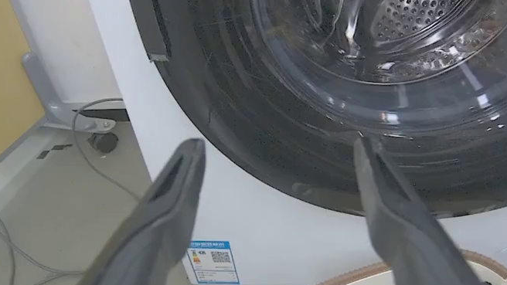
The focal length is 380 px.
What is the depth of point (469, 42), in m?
0.386
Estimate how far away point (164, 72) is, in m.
0.351
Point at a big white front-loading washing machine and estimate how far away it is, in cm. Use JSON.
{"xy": [482, 9], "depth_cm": 36.9}
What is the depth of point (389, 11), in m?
0.382
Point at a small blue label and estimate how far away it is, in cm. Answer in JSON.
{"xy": [208, 254], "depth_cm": 55.6}
